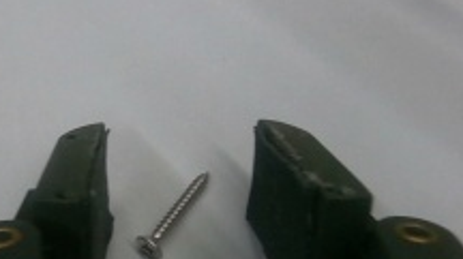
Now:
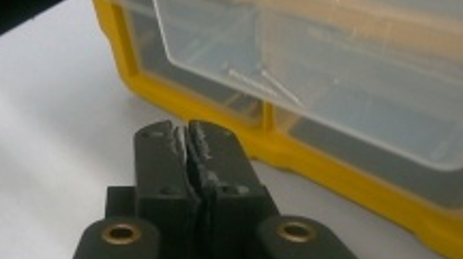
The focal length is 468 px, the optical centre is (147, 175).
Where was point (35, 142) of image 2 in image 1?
out of view
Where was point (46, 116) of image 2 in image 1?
out of view
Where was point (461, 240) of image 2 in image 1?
out of view
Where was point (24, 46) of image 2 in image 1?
out of view
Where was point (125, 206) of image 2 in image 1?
on the gripper
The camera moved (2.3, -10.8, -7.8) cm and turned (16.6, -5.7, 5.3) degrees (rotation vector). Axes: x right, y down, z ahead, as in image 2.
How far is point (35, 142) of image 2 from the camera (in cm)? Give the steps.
Same point in image 1: out of view, so can't triangulate
Depth by eye ≈ 36.8 cm
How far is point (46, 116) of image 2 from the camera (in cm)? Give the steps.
Same point in image 1: out of view, so can't triangulate
Depth by eye ≈ 38.9 cm
